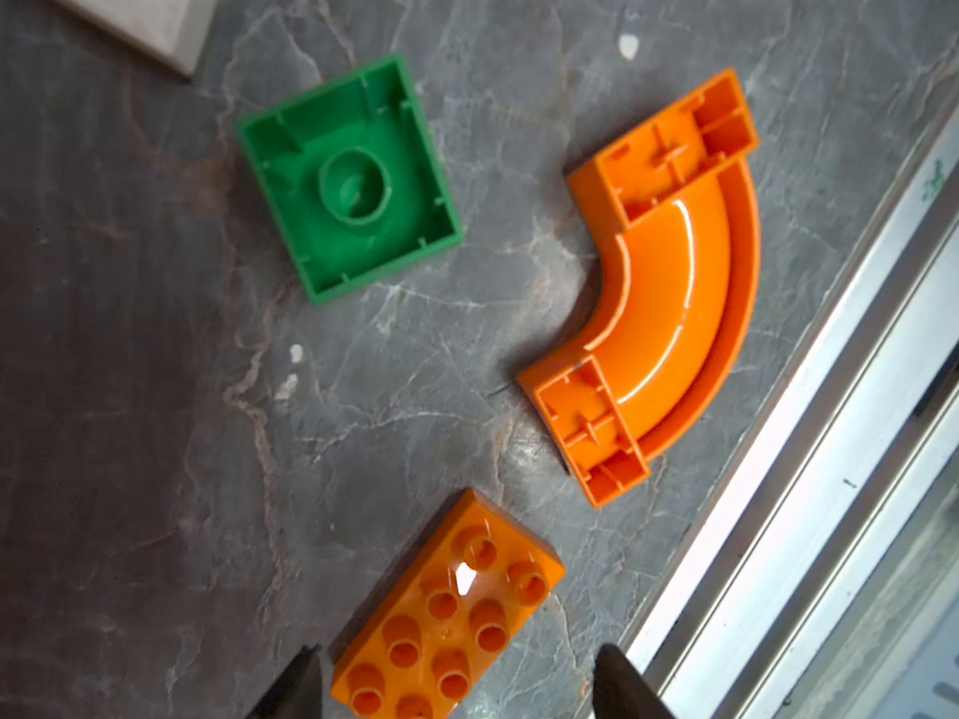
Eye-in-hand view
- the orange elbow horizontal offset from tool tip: 4.6 centimetres to the right
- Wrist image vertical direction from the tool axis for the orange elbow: Up
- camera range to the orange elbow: 10.4 centimetres
